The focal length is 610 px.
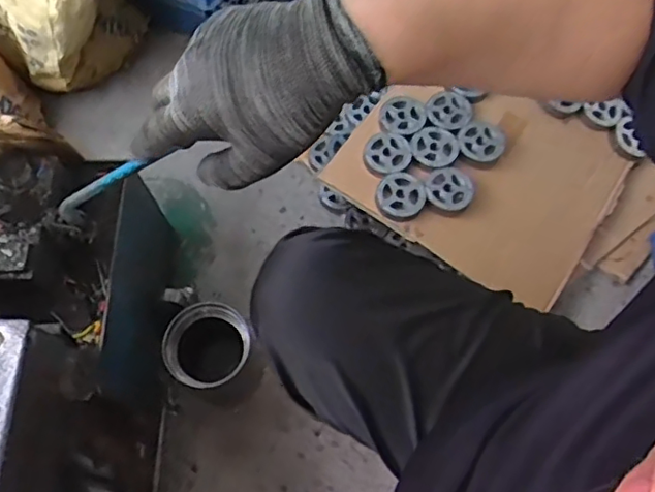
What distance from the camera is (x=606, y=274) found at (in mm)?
1080

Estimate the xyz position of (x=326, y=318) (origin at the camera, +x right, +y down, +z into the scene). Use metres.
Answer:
(0.000, 0.063, 0.531)

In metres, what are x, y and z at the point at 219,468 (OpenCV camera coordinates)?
(-0.169, 0.349, 0.959)

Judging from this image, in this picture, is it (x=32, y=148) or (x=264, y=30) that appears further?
(x=32, y=148)

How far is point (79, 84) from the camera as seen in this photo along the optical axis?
1196 mm

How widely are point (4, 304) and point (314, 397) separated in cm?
42.4

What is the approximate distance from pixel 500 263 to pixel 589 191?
0.212 metres

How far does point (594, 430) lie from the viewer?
324 mm

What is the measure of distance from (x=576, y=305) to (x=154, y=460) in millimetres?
748

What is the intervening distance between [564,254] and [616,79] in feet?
2.349

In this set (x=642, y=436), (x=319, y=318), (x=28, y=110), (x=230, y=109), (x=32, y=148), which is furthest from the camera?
(x=28, y=110)

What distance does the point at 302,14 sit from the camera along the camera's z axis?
351mm

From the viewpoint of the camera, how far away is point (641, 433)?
1.014ft

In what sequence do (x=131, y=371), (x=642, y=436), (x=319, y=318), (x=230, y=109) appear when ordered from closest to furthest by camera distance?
(x=642, y=436) → (x=230, y=109) → (x=319, y=318) → (x=131, y=371)

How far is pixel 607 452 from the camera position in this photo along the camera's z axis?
0.316m

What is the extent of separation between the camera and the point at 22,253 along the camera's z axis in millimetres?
709

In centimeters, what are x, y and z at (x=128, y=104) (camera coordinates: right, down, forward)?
(-40.3, -28.6, 123.9)

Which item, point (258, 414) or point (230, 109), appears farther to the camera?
point (258, 414)

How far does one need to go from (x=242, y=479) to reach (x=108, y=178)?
566 millimetres

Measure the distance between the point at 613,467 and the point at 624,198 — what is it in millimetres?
914

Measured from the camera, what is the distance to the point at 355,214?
110.2 cm

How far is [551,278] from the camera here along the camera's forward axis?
1081 mm

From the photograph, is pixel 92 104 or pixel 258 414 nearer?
pixel 258 414
